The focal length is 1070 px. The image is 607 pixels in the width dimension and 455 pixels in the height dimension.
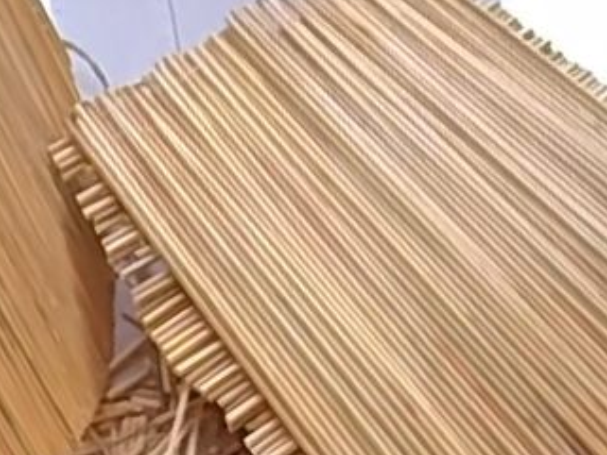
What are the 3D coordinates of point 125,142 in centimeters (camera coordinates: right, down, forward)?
(-15.8, -7.6, 94.2)

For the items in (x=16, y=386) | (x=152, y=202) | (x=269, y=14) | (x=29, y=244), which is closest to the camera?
(x=16, y=386)

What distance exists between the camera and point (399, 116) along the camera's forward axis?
103.7 cm

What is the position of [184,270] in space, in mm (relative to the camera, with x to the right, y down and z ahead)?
(-101, 37, 903)

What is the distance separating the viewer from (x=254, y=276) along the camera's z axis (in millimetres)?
916

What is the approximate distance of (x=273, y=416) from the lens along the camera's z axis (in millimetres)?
872

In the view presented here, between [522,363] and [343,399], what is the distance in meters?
0.153

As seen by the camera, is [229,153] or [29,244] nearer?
[29,244]

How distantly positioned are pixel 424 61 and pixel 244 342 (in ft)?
1.193

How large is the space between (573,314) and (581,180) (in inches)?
5.48

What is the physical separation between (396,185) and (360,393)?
0.204 m

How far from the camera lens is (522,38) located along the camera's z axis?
110.3cm

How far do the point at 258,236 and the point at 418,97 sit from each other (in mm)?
233

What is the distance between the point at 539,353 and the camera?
0.925 m

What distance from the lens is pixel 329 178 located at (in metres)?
0.982

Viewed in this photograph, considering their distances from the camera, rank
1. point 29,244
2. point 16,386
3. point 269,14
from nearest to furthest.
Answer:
point 16,386
point 29,244
point 269,14

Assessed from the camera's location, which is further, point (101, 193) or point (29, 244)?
point (101, 193)

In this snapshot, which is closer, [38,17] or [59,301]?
[59,301]

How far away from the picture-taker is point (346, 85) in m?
1.044

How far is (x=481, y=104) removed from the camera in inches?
41.97

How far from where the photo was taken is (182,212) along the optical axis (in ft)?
3.044

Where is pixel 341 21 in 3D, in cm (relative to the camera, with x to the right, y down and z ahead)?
(3.6, -20.5, 108.3)

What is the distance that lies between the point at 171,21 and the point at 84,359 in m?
0.474
